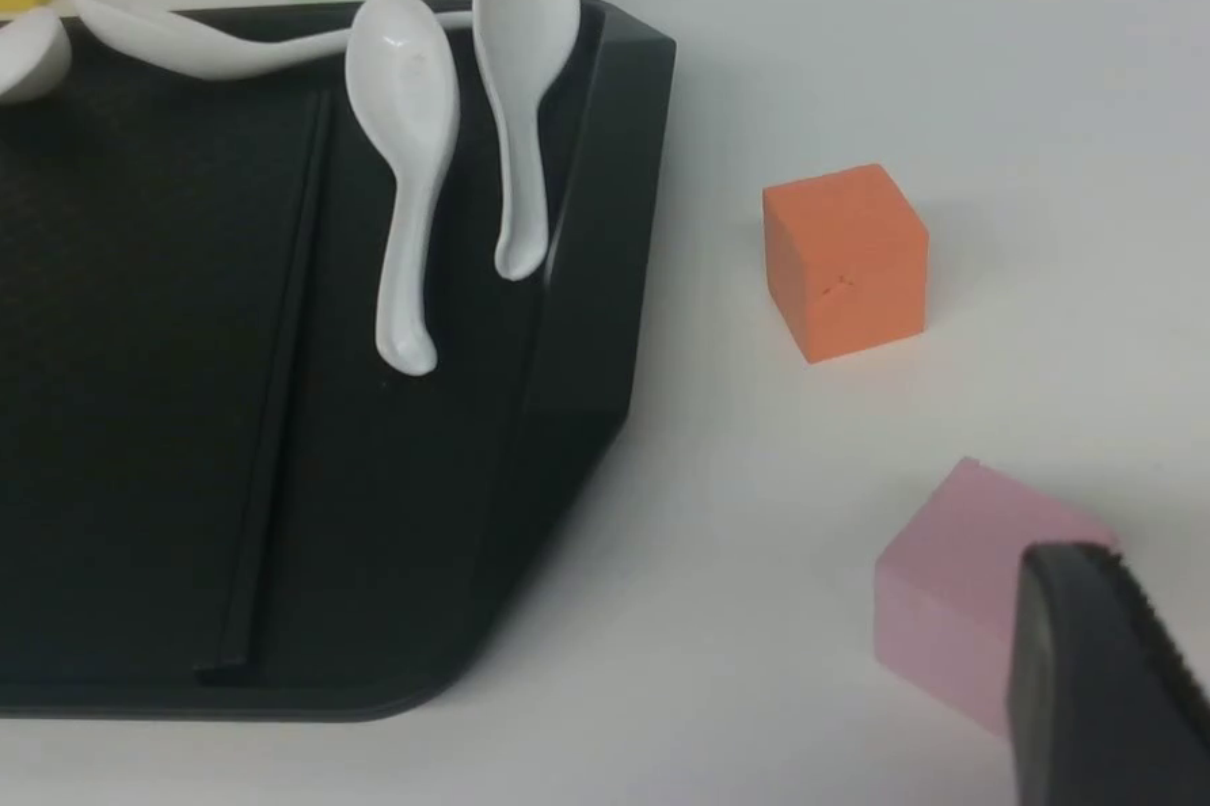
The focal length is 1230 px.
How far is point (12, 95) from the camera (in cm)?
43.9
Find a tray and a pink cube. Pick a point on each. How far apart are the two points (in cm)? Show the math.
Tray: pixel (160, 516), depth ≈ 29.8 cm
Pink cube: pixel (950, 559), depth ≈ 23.1 cm
Difference across the image ≈ 17.5 cm
Depth difference = 29.8 - 23.1 = 6.7 cm
Straight-line distance = √(difference across the image² + depth difference²) = √(17.5² + 6.7²) = 18.7 cm
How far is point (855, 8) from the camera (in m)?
0.457
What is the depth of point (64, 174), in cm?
41.2
